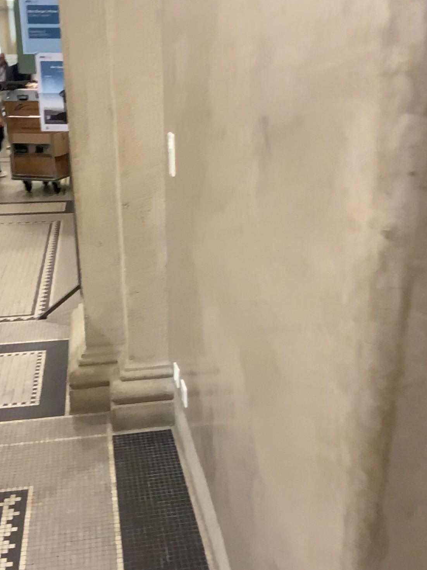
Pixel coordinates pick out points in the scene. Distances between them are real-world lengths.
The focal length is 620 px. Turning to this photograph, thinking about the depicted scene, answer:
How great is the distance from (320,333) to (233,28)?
701 millimetres

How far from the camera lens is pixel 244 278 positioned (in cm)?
127

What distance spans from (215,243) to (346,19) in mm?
872

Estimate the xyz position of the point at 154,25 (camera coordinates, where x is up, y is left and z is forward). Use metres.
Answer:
(0.91, 0.21, 2.19)

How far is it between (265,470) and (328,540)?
35 centimetres

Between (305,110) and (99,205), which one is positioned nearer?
(305,110)

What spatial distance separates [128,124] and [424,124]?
1.85 meters

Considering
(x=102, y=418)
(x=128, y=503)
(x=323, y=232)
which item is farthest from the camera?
(x=102, y=418)

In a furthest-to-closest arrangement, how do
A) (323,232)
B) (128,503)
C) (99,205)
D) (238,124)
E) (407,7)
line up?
(99,205), (128,503), (238,124), (323,232), (407,7)

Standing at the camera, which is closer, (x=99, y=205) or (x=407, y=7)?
(x=407, y=7)

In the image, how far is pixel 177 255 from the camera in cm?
219

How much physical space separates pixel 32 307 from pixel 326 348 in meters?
3.41

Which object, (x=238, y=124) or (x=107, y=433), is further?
(x=107, y=433)

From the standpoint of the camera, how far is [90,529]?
205 cm

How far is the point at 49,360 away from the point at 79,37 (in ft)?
5.32

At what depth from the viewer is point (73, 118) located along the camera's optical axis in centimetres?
246

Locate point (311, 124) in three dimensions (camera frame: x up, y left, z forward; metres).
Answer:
(0.21, -0.13, 0.83)

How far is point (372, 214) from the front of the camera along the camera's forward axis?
665 millimetres

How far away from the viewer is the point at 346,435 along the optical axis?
0.76 m

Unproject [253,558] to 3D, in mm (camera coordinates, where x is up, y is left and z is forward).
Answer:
(-589, -86, 1330)

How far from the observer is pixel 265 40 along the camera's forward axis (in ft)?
3.36

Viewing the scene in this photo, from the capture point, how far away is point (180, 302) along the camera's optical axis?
2.20 metres

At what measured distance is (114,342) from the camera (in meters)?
2.69
